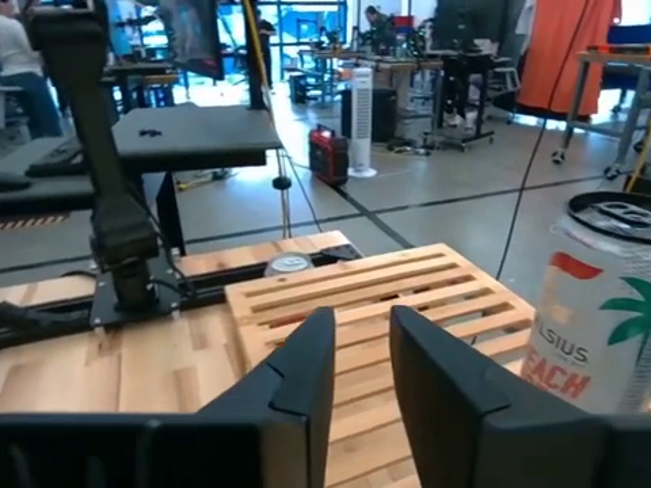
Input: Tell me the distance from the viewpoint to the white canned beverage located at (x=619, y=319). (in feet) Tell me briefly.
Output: Around 0.6 ft.
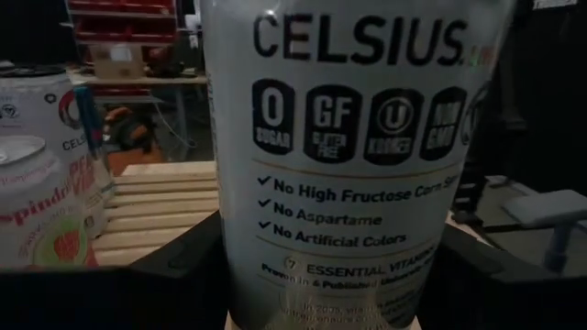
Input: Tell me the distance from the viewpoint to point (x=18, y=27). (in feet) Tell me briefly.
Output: Around 10.4 ft.
